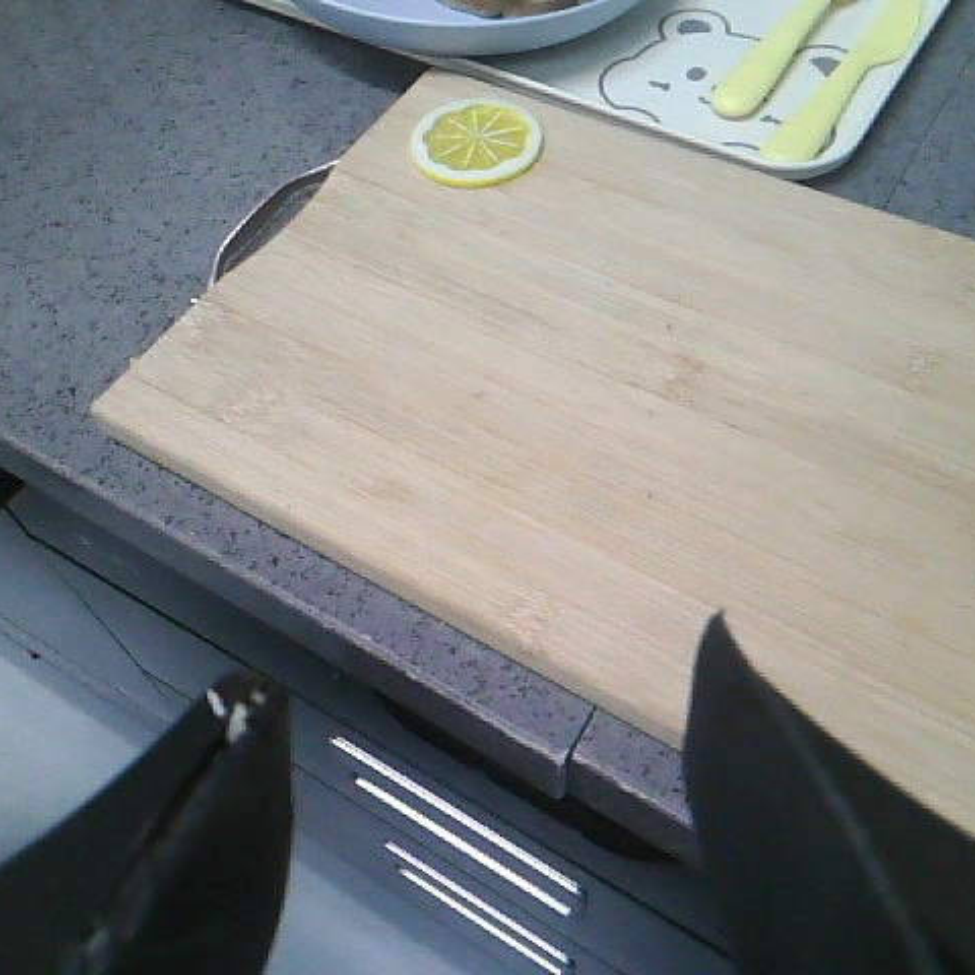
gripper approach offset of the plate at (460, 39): 40 cm
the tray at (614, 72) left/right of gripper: right
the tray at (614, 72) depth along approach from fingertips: 43 cm
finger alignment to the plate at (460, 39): left by 1 cm and up by 9 cm
